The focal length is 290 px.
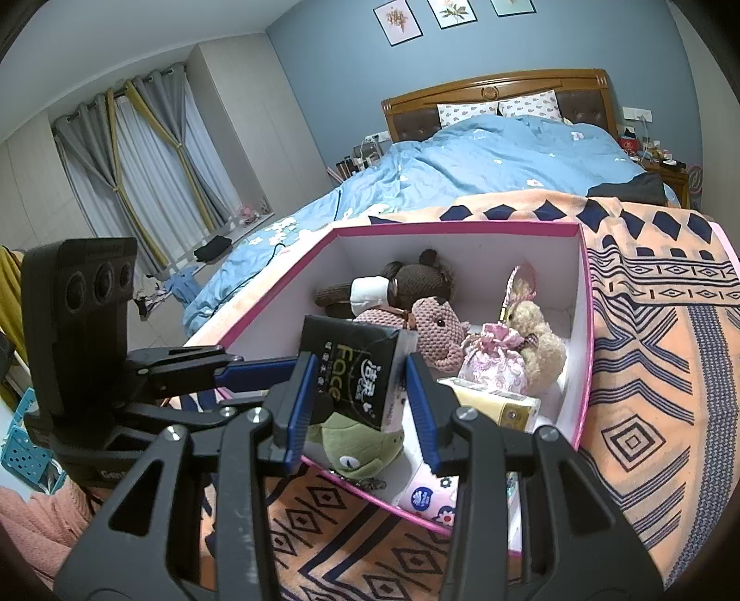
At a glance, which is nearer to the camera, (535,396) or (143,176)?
(535,396)

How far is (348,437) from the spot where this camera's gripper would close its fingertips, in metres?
0.088

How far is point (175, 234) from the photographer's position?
2.131 metres

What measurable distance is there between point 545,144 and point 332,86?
2012mm

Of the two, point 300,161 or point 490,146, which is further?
point 300,161

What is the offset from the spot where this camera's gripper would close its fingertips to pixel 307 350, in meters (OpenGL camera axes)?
(-0.028, 0.005, -0.016)

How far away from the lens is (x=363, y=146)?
238.4 cm

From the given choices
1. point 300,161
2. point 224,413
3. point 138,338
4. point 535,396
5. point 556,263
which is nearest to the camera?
point 224,413

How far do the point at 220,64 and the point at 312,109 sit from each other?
42.40 inches

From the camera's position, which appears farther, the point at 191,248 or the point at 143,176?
the point at 191,248

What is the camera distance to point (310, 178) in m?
2.728

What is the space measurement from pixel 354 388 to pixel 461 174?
1.027 m

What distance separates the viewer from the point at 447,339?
0.769 ft

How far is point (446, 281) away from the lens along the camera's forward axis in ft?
0.936

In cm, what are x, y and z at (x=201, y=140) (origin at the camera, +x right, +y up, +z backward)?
(-150.6, 142.5, -213.7)

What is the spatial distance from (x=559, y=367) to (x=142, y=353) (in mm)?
297

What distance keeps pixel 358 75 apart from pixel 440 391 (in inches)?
104.79

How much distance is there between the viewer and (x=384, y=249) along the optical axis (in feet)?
1.107

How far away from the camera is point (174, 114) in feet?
5.870

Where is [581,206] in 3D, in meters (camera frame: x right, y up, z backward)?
(0.361, 0.134, -0.342)

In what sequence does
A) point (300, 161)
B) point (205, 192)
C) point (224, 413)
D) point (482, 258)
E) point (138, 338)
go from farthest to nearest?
point (300, 161)
point (205, 192)
point (138, 338)
point (482, 258)
point (224, 413)

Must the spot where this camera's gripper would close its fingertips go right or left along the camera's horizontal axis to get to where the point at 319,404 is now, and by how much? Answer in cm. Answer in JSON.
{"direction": "left", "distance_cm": 2.0}

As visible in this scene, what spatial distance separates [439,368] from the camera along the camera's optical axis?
0.232m

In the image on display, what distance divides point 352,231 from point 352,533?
0.326 m

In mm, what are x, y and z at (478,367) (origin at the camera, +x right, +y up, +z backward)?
(90, -59, -197)

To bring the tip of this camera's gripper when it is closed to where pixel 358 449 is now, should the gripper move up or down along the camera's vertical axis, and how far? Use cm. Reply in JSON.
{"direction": "down", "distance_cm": 7.6}

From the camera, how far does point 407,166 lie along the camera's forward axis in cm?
129.5
